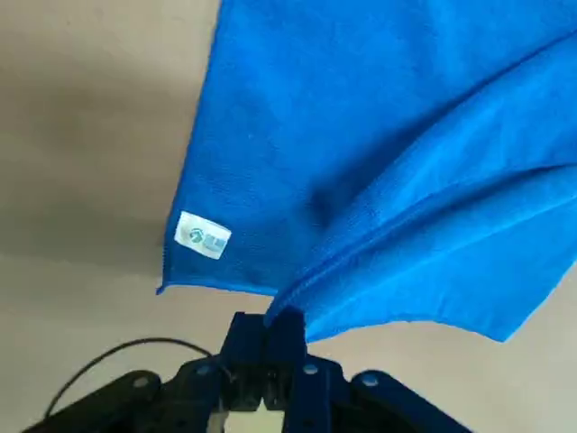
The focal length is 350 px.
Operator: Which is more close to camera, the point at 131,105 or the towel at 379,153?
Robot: The point at 131,105, it seems.
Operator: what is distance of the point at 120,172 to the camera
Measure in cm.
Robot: 20.2 cm or so.
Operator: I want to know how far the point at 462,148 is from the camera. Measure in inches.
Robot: Somewhere near 9.1 in.
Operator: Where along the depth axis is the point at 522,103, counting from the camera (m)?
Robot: Looks like 0.239 m.
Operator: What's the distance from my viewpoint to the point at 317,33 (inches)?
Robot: Close to 7.6 in.
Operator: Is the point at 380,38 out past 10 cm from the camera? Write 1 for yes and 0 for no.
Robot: 1
